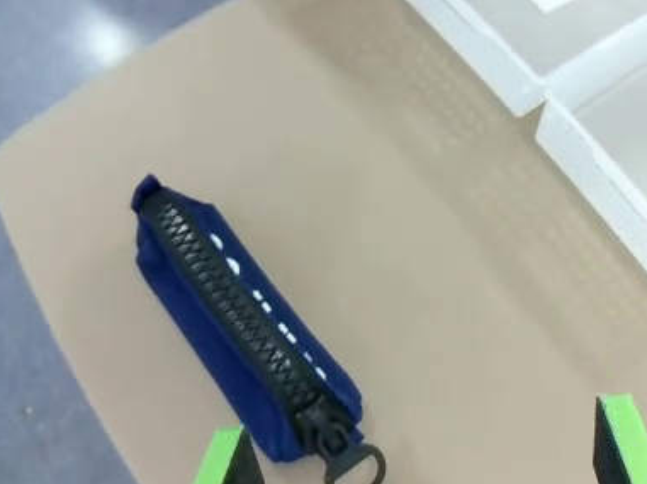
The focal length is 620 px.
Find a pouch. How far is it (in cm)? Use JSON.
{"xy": [250, 328], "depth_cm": 36.2}
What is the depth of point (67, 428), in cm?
125.7
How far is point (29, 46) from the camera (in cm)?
159.6
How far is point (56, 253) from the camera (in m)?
0.46
